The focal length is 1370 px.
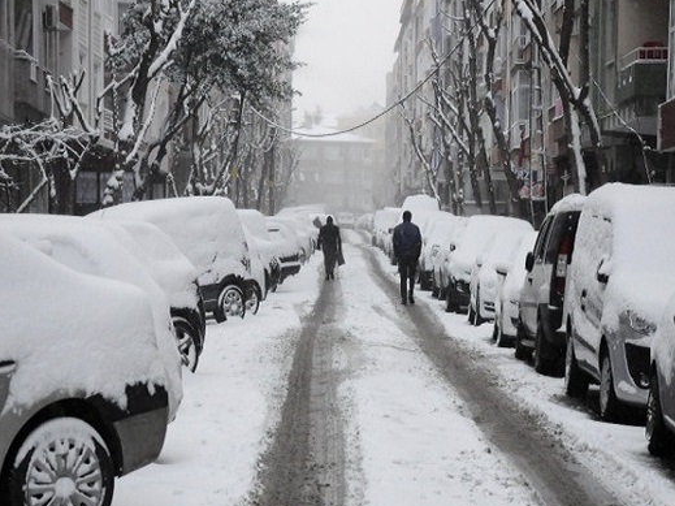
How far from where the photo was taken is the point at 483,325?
77.7ft

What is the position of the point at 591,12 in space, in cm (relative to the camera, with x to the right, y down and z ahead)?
(720, -683, 3884)

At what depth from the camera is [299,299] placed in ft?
102

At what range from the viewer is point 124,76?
5147 cm

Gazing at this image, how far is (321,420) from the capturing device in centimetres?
1170

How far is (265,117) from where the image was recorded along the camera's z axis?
6937cm

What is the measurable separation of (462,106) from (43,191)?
1769 cm

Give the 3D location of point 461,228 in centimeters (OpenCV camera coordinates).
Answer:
(270, -54, 3000)

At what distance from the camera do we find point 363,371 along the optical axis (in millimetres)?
15528

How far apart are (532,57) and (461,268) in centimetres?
2241

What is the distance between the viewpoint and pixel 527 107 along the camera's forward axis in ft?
187

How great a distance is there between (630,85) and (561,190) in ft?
51.2

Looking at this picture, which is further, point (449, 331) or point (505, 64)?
point (505, 64)

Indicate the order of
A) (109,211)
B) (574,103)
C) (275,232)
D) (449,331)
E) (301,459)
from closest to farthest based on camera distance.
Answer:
(301,459) → (109,211) → (449,331) → (574,103) → (275,232)

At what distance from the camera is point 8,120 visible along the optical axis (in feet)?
103

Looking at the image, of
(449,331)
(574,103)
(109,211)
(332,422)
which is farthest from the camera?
(574,103)

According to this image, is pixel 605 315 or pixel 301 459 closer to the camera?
pixel 301 459

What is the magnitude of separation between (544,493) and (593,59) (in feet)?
103

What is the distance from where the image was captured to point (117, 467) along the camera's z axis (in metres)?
7.36

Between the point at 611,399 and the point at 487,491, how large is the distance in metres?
3.37

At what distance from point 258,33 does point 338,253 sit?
835 cm

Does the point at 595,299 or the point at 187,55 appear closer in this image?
the point at 595,299

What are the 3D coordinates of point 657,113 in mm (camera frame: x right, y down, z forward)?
(7087, -3083, 30294)
